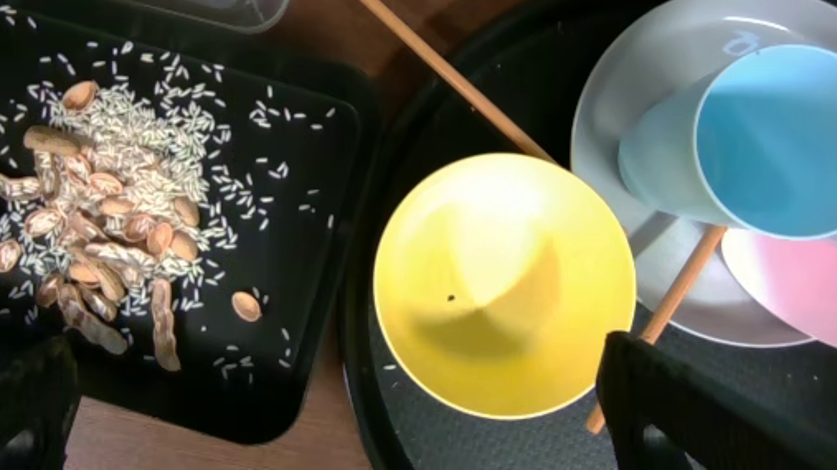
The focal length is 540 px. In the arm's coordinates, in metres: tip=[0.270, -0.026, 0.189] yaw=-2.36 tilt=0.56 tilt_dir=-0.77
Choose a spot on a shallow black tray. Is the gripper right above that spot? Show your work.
Shallow black tray: pixel (527, 60)
Where the gripper would land: (345, 276)
Gap right in the picture ≈ 0.099 m
Gap up in the picture ≈ 0.118 m
Picture right, in the arm's axes = (cos(yaw), sin(yaw)) = (cos(-2.36), sin(-2.36)) = (-0.710, -0.704)
Picture up, in the arm's axes = (-sin(yaw), cos(yaw)) = (0.704, -0.710)
Move = gap right · picture right + gap up · picture up = 0.099 · (-0.710, -0.704) + 0.118 · (0.704, -0.710) = (0.013, -0.153) m
New position = tip + move = (0.270, -0.026) + (0.013, -0.153) = (0.283, -0.179) m
Length of the move = √(0.013² + (-0.153)²) = 0.154 m
Lined up (within 0.02 m)? 0.154 ≥ 0.02, so no
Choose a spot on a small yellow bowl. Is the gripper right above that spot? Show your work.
Small yellow bowl: pixel (504, 266)
Where the gripper would land: (345, 276)
Gap right in the picture ≈ 0.083 m
Gap up in the picture ≈ 0.005 m
Picture right, in the arm's axes = (cos(yaw), sin(yaw)) = (cos(-2.36), sin(-2.36)) = (-0.710, -0.704)
Picture up, in the arm's axes = (-sin(yaw), cos(yaw)) = (0.704, -0.710)
Move = gap right · picture right + gap up · picture up = 0.083 · (-0.710, -0.704) + 0.005 · (0.704, -0.710) = (-0.055, -0.062) m
New position = tip + move = (0.270, -0.026) + (-0.055, -0.062) = (0.215, -0.088) m
Length of the move = √((-0.055)² + (-0.062)²) = 0.083 m
Lined up (within 0.02 m)? 0.083 ≥ 0.02, so no
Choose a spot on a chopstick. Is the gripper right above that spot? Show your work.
Chopstick: pixel (458, 81)
Where the gripper would land: (345, 276)
Gap right in the picture ≈ 0.055 m
Gap up in the picture ≈ 0.098 m
Picture right, in the arm's axes = (cos(yaw), sin(yaw)) = (cos(-2.36), sin(-2.36)) = (-0.710, -0.704)
Picture up, in the arm's axes = (-sin(yaw), cos(yaw)) = (0.704, -0.710)
Move = gap right · picture right + gap up · picture up = 0.055 · (-0.710, -0.704) + 0.098 · (0.704, -0.710) = (0.030, -0.108) m
New position = tip + move = (0.270, -0.026) + (0.030, -0.108) = (0.300, -0.134) m
Length of the move = √(0.030² + (-0.108)²) = 0.112 m
Lined up (within 0.02 m)? 0.112 ≥ 0.02, so no
